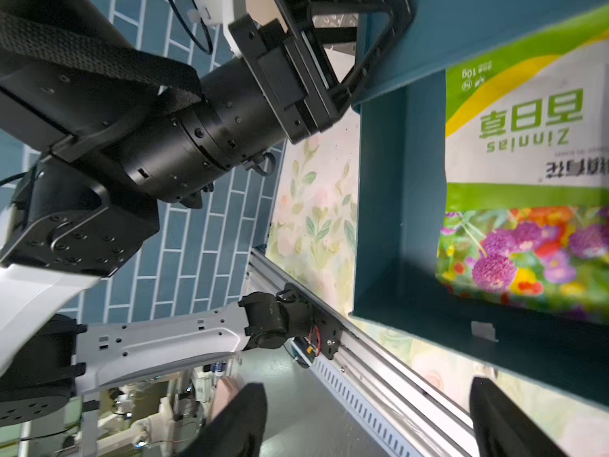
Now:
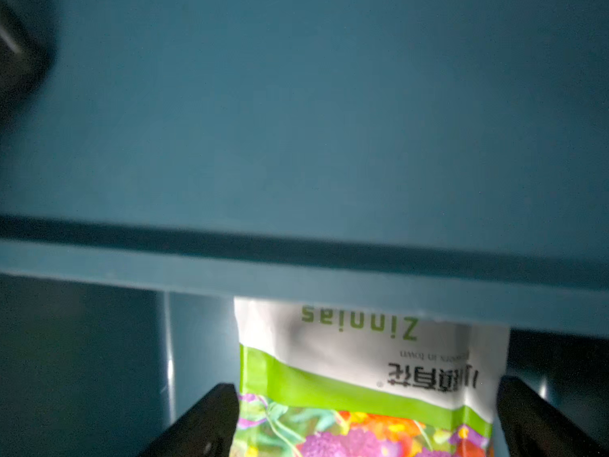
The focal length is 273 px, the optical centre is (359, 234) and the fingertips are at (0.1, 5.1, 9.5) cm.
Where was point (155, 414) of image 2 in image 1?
[396, 241]
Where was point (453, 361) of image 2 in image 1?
[598, 150]
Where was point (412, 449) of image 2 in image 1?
[567, 230]
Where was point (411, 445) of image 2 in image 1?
[566, 227]
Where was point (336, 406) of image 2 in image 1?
[508, 205]
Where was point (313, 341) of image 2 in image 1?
[493, 162]
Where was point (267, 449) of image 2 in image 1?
[460, 245]
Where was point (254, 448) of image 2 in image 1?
[452, 246]
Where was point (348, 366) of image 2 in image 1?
[517, 173]
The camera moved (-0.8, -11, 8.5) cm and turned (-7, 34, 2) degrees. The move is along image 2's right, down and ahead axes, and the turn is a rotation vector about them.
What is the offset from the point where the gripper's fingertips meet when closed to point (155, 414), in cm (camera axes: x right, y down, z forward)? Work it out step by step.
In image 1: (396, 241)
Lens distortion: small
With the camera's turn undone = (396, 241) rotated by (7, -34, -2) degrees = (223, 207)
Disparity in y = 207 - 414 = -207 px
Pixels from centre = 207 - 234 = -27 px
Depth = (focal length * move down - pixels from centre * move ahead) / disparity = (273 * (-11) - (-27) * 8.5) / (-207) = (-3003 - (-229.5)) / (-207) = -2773.5 / (-207) = 13.4 cm
Right of the camera ~ -10.1 cm
Down from the camera ~ 8.3 cm
From the fingertips = (right, down, depth) - fingertips = (-10.1, 8.3, 13.4) - (0.1, 5.1, 9.5) = (-10.2, 3.2, 3.9) cm
Between the fingers? no
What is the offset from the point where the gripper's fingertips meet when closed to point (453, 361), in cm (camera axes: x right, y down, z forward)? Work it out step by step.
In image 1: (598, 150)
Lens distortion: small
With the camera's turn undone = (598, 150) rotated by (7, -34, -2) degrees = (395, 133)
Disparity in y = 133 - 361 = -228 px
Pixels from centre = 133 - 234 = -101 px
Depth = (focal length * move down - pixels from centre * move ahead) / disparity = (273 * (-11) - (-101) * 8.5) / (-228) = (-3003 - (-858.5)) / (-228) = -2144.5 / (-228) = 9.4 cm
Right of the camera ~ 3.2 cm
Down from the camera ~ 4.1 cm
From the fingertips = (right, down, depth) - fingertips = (3.2, 4.1, 9.4) - (0.1, 5.1, 9.5) = (3.1, -1.0, -0.1) cm
Between the fingers? maybe
